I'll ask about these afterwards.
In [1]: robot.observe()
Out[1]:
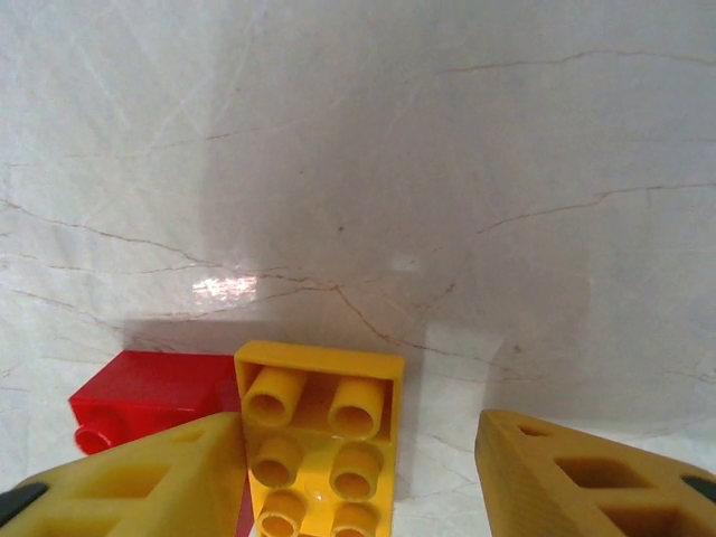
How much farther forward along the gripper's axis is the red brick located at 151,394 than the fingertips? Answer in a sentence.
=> The remaining forward travel before the fingers are even with the red brick located at 151,394 is 0.5 cm.
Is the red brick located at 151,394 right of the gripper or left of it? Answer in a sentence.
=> From the hand's current position, the red brick located at 151,394 is to the left.
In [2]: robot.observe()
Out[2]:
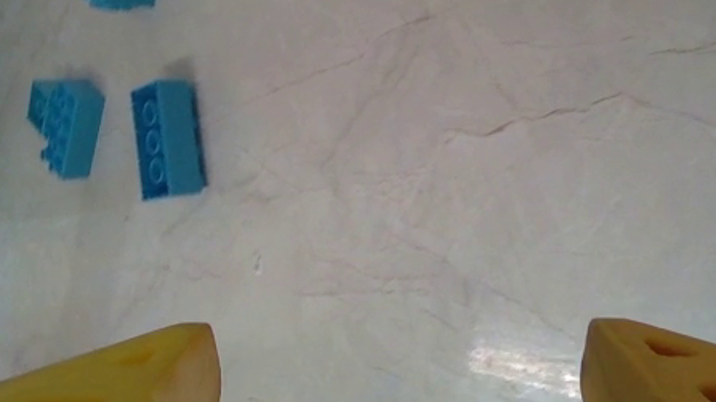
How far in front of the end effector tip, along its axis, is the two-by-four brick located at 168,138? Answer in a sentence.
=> Only counting the approach direction, the two-by-four brick located at 168,138 is forward of the fingertip plane by 22.8 cm.
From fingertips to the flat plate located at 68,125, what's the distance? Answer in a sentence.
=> The Euclidean distance from the gripper fingertips to the flat plate located at 68,125 is 39.3 cm.
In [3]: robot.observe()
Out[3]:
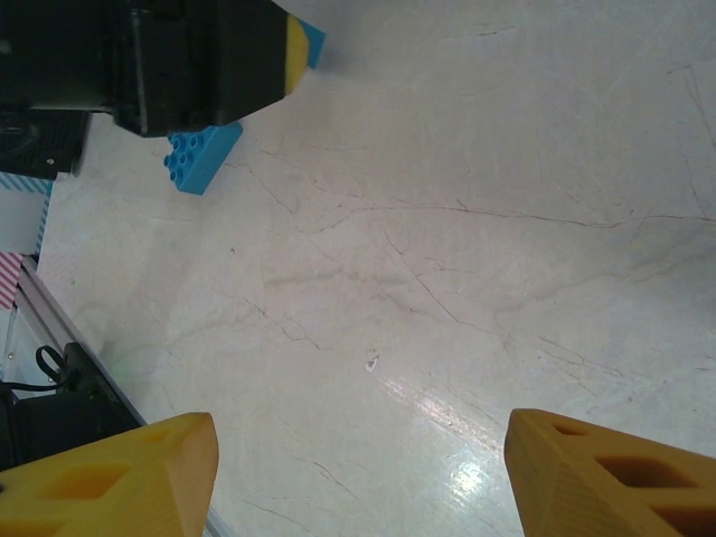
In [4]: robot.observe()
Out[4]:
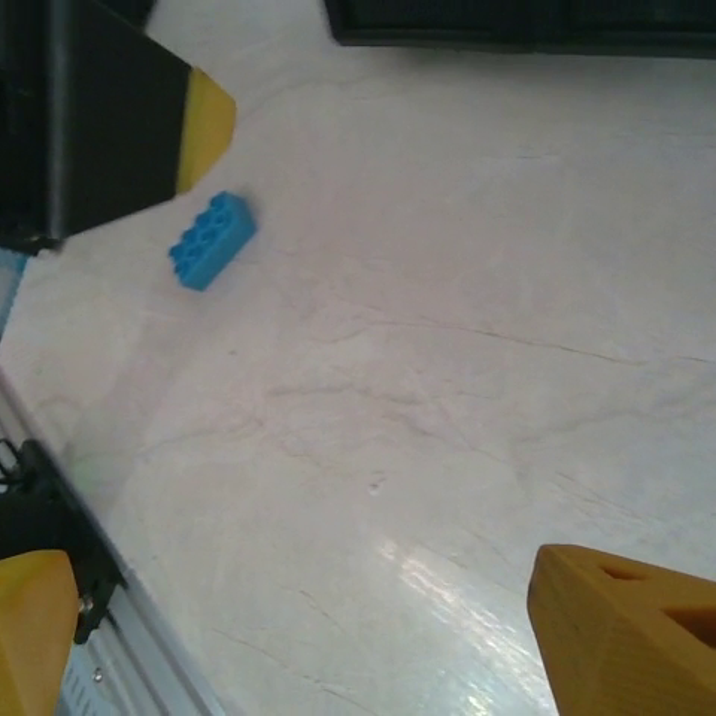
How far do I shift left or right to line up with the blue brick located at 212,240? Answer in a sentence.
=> Compared with the fingertips, the blue brick located at 212,240 sits off to the side by 5.4 cm to the left.
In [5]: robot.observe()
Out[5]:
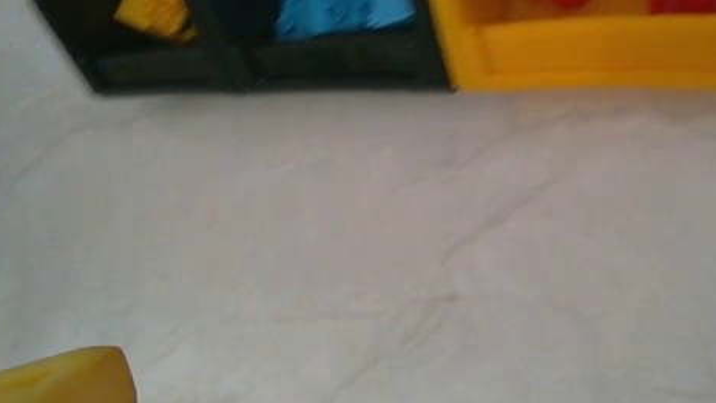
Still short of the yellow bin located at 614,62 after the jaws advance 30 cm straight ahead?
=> No
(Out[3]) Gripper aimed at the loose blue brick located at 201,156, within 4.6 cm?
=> No
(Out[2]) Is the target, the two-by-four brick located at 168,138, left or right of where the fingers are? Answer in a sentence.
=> To reach the two-by-four brick located at 168,138, the hand has to go left.
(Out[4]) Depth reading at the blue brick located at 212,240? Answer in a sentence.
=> Relative to the camera, the blue brick located at 212,240 sits at a depth of 37.8 cm.
